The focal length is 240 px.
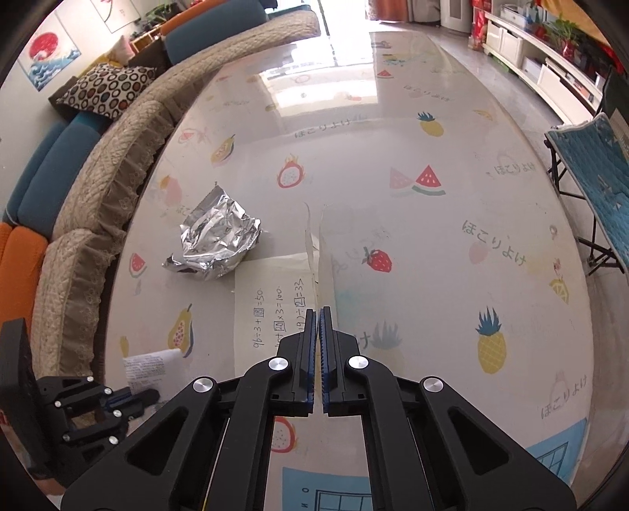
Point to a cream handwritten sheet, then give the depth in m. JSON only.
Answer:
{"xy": [271, 299], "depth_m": 0.226}

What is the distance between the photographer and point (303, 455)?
161 millimetres

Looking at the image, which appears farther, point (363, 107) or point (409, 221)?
point (363, 107)

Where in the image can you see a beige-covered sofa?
[98,204]

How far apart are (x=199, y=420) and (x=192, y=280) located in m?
0.24

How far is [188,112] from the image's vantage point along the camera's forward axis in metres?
0.47

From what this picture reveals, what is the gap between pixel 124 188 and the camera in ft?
2.35

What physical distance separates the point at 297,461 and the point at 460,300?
8.27 inches

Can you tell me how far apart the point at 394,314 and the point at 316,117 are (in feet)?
0.98

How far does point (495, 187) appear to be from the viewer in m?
0.22

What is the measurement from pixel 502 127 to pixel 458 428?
40.6cm

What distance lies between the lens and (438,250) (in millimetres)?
209

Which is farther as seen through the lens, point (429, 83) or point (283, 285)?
point (429, 83)

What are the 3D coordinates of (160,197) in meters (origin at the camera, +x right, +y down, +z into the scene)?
(-0.269, -0.100, 0.338)

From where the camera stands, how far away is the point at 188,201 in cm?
31.3

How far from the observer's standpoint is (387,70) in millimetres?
357

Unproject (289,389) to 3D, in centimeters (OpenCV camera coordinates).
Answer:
(-0.9, 4.3, 6.9)

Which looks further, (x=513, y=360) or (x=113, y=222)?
(x=113, y=222)

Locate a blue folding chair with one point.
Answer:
[590,177]

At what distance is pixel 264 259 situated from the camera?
24.5cm
